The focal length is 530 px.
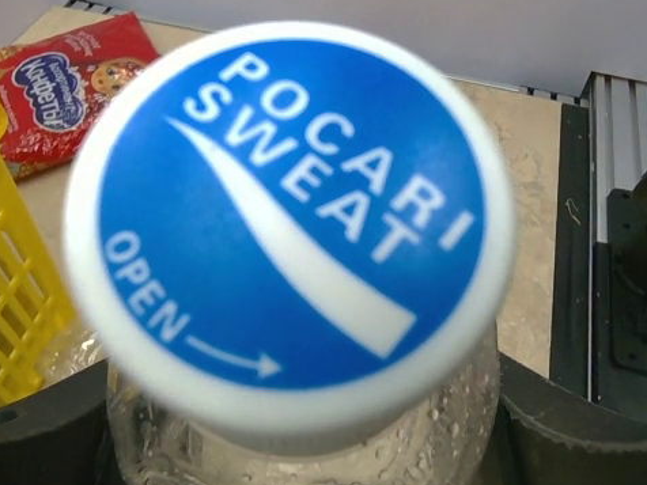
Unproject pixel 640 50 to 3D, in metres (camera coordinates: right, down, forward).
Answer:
(0.375, -0.226, 0.595)

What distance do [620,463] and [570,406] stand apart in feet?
0.09

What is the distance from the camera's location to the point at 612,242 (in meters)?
0.50

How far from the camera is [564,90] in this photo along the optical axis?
0.67 metres

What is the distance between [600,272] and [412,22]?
0.38 metres

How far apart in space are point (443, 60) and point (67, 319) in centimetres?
53.7

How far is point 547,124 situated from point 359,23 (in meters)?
0.27

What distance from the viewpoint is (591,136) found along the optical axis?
0.60 meters

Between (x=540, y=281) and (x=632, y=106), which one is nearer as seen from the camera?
(x=540, y=281)

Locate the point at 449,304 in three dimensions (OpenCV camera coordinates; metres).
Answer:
(0.015, 0.008, 0.064)

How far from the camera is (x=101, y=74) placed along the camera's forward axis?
0.59 m

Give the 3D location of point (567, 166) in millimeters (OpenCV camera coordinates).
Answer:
(271, -85, 572)

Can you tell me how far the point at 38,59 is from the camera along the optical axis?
601 millimetres

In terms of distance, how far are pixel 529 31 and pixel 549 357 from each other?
2.045 feet

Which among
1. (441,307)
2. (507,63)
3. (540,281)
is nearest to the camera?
(441,307)

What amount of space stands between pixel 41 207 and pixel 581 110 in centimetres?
61.6

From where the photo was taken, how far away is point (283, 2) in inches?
27.34

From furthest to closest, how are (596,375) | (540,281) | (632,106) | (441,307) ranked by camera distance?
(632,106) → (540,281) → (596,375) → (441,307)

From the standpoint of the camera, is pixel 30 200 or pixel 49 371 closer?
pixel 49 371

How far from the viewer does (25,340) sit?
1.283 ft

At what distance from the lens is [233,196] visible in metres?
0.07

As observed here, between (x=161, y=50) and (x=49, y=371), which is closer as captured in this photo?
(x=49, y=371)

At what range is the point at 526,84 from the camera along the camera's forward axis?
0.68 metres
